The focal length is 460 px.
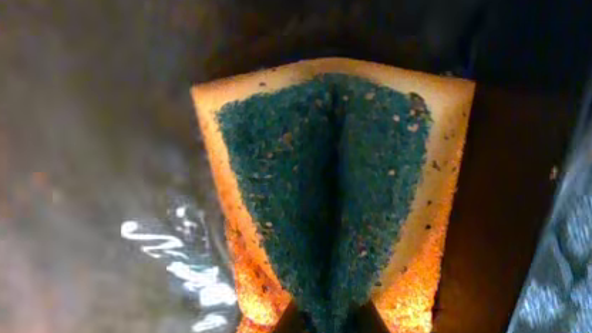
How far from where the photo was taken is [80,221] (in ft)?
0.379

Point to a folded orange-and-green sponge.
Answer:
(335, 185)

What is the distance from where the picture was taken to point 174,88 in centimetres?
10.4

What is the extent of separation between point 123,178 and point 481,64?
0.278 feet

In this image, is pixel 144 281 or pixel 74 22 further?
pixel 144 281

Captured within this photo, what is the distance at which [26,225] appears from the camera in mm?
117

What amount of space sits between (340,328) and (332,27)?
60 millimetres

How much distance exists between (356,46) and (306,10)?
13mm

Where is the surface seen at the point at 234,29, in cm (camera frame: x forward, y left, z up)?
(9.9, 1.3, 2.9)

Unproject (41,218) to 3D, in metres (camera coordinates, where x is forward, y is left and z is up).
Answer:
(0.116, 0.061, -0.012)

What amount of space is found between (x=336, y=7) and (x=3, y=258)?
0.101m

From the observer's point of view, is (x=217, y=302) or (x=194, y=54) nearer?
(x=194, y=54)

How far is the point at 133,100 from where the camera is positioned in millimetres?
105

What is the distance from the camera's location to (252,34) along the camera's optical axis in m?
0.099

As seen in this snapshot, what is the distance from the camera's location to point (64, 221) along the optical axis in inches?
4.55

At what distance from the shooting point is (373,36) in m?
0.098

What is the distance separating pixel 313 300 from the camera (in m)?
0.082
